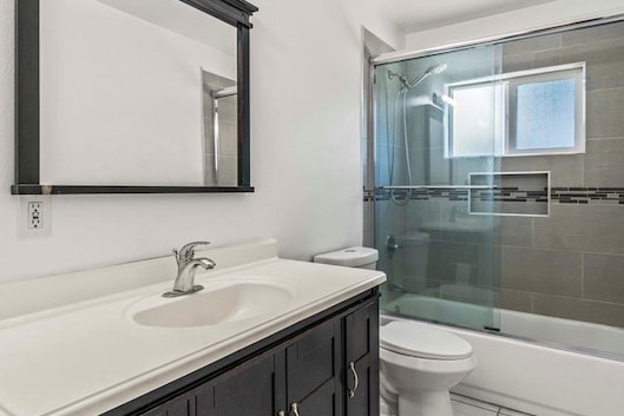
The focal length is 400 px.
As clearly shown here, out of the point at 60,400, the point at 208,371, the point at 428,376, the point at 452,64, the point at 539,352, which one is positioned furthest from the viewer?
the point at 452,64

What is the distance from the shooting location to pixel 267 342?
95 centimetres

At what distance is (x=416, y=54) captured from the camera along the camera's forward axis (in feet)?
8.26

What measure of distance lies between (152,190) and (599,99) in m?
2.75

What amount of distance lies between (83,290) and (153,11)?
88 centimetres

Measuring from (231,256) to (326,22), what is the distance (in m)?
1.41

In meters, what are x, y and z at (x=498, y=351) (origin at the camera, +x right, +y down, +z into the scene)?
(0.99, 0.76, 2.19)

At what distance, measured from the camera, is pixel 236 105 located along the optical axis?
1.55m

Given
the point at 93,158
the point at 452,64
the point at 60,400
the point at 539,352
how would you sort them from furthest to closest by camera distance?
1. the point at 452,64
2. the point at 539,352
3. the point at 93,158
4. the point at 60,400

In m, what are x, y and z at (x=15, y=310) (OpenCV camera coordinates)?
(-0.70, 0.24, 0.94)

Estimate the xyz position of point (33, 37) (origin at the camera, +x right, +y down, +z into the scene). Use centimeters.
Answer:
(-69, -42, 96)

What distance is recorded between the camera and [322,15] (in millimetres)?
2124

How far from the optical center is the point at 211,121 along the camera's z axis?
147cm

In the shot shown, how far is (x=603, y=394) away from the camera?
1967mm

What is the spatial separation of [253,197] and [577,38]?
2.41 metres

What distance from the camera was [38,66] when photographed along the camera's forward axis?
98cm

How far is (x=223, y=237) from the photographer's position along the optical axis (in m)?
1.54

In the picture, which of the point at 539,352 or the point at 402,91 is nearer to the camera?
the point at 539,352

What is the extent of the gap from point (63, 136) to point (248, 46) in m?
0.82

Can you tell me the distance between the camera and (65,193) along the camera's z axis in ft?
3.37

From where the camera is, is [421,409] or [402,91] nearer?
[421,409]

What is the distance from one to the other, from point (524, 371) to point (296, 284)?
1526 millimetres

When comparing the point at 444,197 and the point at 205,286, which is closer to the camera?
the point at 205,286
